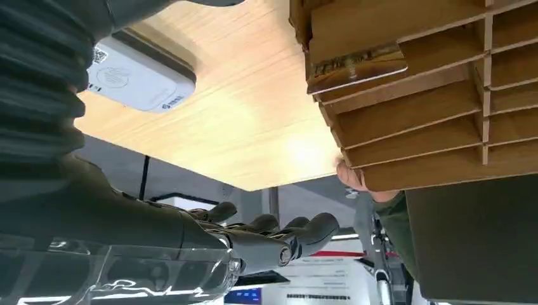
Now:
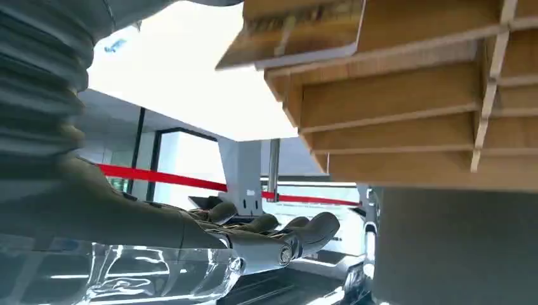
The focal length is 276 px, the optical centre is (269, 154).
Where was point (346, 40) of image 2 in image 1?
[399, 66]
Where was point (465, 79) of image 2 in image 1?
[465, 93]
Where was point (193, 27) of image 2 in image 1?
[232, 83]
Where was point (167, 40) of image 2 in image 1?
[207, 96]
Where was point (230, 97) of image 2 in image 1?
[250, 143]
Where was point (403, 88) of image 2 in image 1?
[421, 104]
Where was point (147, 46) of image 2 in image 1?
[188, 102]
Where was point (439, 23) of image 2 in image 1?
[445, 55]
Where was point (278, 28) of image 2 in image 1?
[342, 66]
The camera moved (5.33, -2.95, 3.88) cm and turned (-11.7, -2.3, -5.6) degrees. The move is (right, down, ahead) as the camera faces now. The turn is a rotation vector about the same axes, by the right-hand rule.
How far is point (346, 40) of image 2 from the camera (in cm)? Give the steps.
Same point in image 1: (399, 66)
Lens distortion: small
Corrected for the turn = (399, 66) rotated by (11.7, 2.3, 5.6) degrees = (437, 12)
Parallax in x = 437 - 346 = 91 px
Pixels from centre = 437 - 269 = 168 px
Depth = (focal length * move right - pixels from centre * move ahead) / parallax = (276 * 5.33 - 168 * 3.88) / 91 = (1471.08 - 651.84) / 91 = 819.24 / 91 = 9.0 cm
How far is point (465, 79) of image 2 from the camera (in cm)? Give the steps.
Same point in image 1: (465, 93)
Lens distortion: small
Corrected for the turn = (465, 93) rotated by (11.7, 2.3, 5.6) degrees = (504, 50)
Parallax in x = 504 - 465 = 39 px
Pixels from centre = 504 - 269 = 235 px
Depth = (focal length * move right - pixels from centre * move ahead) / parallax = (276 * 5.33 - 235 * 3.88) / 39 = (1471.08 - 911.8) / 39 = 559.28 / 39 = 14.3 cm
